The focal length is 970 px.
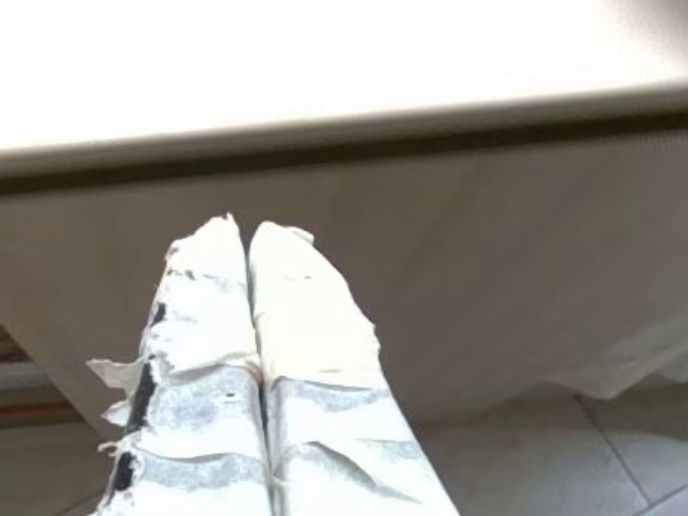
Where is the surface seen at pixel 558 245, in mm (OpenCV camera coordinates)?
(94, -5, 462)

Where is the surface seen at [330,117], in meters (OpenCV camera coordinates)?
(-0.005, -0.041, 0.294)

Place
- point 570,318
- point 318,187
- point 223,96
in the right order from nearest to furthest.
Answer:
1. point 223,96
2. point 318,187
3. point 570,318

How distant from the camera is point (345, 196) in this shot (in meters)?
0.350

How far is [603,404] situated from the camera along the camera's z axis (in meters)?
1.236

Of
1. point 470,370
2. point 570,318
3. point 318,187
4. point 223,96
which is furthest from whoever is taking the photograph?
point 470,370

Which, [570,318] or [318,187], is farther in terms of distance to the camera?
[570,318]

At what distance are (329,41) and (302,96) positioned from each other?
21 mm

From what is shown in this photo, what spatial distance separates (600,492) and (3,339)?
28.47 inches

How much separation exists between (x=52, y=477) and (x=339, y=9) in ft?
3.091

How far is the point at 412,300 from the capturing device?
527 mm

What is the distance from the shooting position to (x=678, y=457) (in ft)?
4.031

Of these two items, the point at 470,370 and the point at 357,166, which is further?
the point at 470,370

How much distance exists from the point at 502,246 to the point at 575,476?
82.3 centimetres

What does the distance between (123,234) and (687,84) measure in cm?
19.0

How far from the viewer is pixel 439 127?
0.312 meters

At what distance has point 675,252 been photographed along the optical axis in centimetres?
51.1

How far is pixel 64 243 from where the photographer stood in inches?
13.91

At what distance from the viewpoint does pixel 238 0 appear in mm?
302

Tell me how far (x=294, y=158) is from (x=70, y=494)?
90.8 cm

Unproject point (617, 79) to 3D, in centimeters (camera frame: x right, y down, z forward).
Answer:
(7.9, -5.2, 31.2)

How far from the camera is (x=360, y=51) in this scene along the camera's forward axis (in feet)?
0.993
